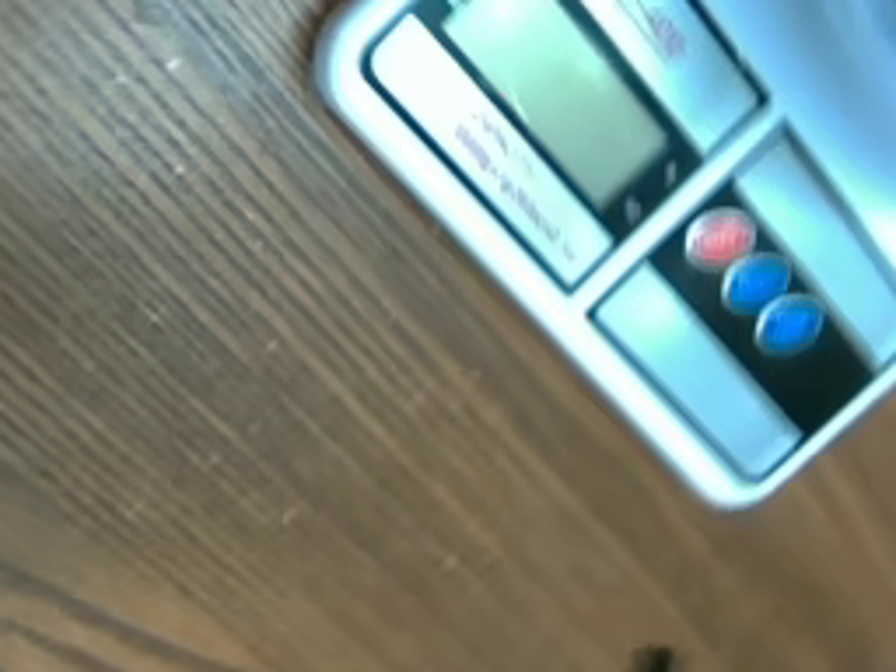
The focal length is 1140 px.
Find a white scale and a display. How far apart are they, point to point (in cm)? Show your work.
White scale: at (628, 71), depth ≈ 21.7 cm
Display: at (512, 29), depth ≈ 21.0 cm
Gap across the image ≈ 2.4 cm
Depth gap = 21.7 - 21.0 = 0.7 cm
Straight-line distance = sqrt(gap across the image^2 + depth gap^2) = sqrt(2.4^2 + 0.7^2) = 2.5 cm
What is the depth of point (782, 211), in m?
0.236
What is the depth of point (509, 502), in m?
0.262
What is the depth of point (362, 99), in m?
0.209
